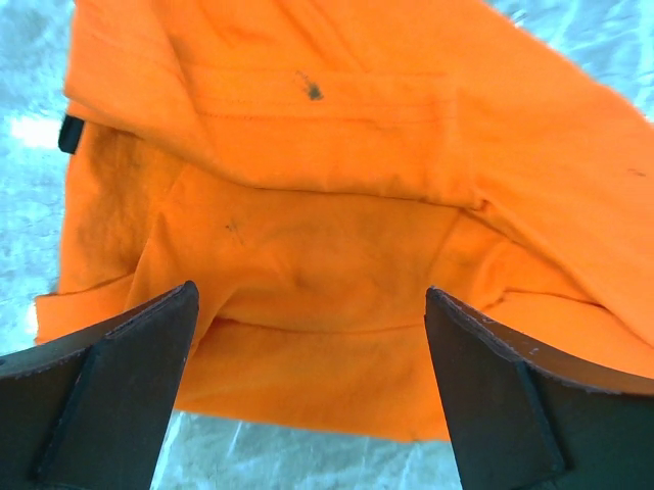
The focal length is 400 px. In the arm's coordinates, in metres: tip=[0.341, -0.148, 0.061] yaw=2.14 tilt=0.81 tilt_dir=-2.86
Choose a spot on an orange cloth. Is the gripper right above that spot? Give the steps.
Orange cloth: pixel (319, 160)
Where the gripper would land: (288, 275)
Error right in the picture: about 0.014 m
Error up in the picture: about 0.053 m
Picture right, in the arm's axes = (cos(yaw), sin(yaw)) = (cos(2.14), sin(2.14)) = (-0.539, 0.842)
Picture up, in the arm's axes = (-sin(yaw), cos(yaw)) = (-0.842, -0.539)
Move = error right * picture right + error up * picture up = 0.014 * (-0.539, 0.842) + 0.053 * (-0.842, -0.539) = (-0.052, -0.017) m
Target = tip + move = (0.341, -0.148) + (-0.052, -0.017) = (0.289, -0.165) m
Length of the move = sqrt((-0.052)^2 + (-0.017)^2) = 0.055 m
Lined up (within 0.02 m)? 0.055 >= 0.02, so no
